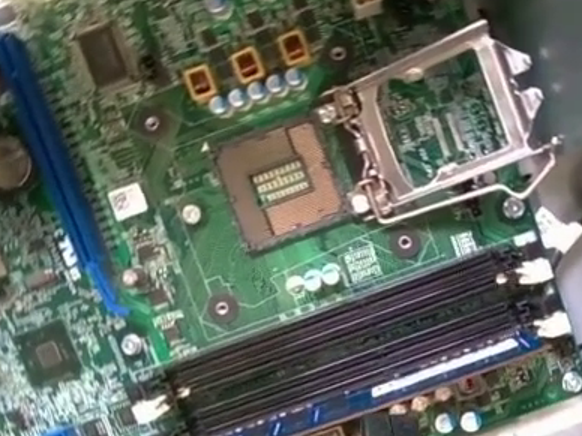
**Estimate the distance from the camera to the point at (x=12, y=45).**
9.1 inches

**Compute the depth of the green motherboard @ (x=167, y=206) in camera coordinates.**
9.2 inches

**Based on this photo, what's the distance between the open processor socket @ (x=275, y=183) and the ram @ (x=384, y=382)?**
3.4 inches

**Can you tell how far the point at (x=77, y=223) is from the camera?**
9.0 inches

